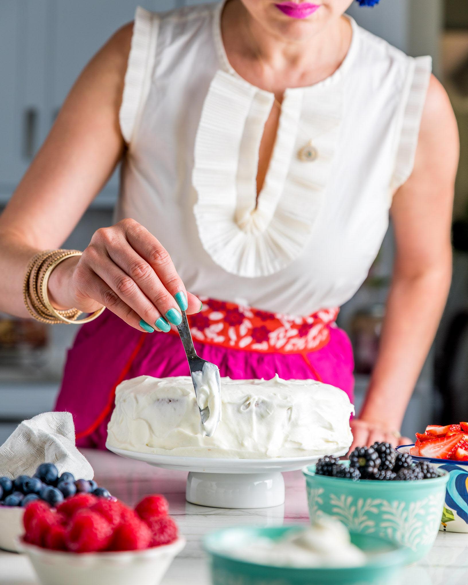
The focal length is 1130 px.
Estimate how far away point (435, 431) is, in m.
1.01
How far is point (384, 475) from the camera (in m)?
0.88
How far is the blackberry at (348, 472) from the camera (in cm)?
89.0
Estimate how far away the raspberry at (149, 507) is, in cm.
80.2
